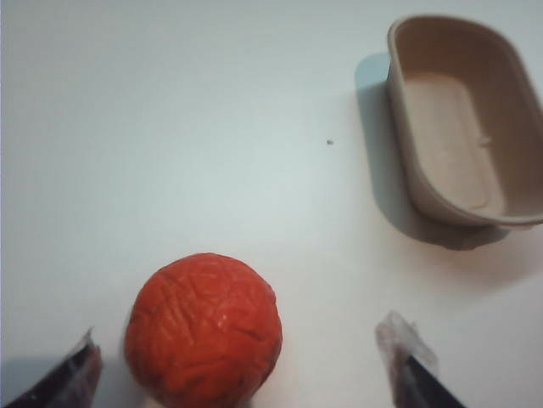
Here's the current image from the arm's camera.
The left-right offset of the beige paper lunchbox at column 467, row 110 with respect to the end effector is 17.0 cm right.
